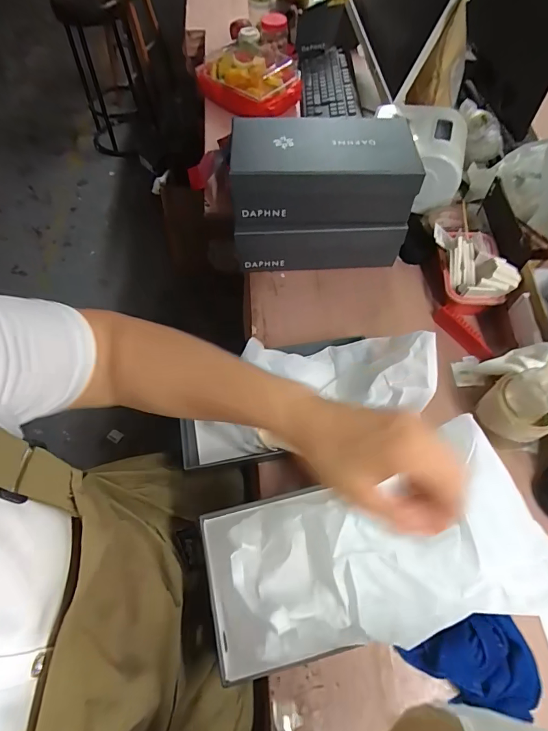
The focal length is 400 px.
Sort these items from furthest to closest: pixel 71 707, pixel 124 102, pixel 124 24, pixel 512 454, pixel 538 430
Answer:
pixel 124 102 > pixel 124 24 > pixel 512 454 > pixel 538 430 > pixel 71 707

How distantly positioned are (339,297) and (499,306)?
26.7 cm

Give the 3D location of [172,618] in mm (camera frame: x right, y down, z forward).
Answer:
(-103, 257, 403)

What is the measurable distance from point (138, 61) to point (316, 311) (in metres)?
2.035

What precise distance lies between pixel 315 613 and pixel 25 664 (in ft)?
0.751

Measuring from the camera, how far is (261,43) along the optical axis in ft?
3.676

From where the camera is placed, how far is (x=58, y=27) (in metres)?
1.659

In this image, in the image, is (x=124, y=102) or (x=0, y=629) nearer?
(x=0, y=629)

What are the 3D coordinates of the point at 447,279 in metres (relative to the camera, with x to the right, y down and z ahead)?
(0.301, -0.149, 0.687)

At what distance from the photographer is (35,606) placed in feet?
0.778

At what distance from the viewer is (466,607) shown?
0.362 metres

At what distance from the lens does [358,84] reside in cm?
115.2

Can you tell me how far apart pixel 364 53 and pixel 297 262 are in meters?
0.732

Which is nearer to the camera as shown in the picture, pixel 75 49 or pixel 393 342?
pixel 393 342

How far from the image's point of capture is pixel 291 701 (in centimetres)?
42.8

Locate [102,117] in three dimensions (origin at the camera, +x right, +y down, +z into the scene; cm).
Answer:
(-81.3, -117.7, 188.7)

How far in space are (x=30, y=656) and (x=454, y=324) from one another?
669 millimetres

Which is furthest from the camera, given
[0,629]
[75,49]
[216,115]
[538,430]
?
[75,49]

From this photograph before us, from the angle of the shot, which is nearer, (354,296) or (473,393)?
(473,393)

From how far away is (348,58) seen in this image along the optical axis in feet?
3.724

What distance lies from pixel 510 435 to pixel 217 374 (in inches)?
16.82

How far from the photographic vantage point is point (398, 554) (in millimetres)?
374

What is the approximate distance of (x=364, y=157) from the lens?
0.636 meters
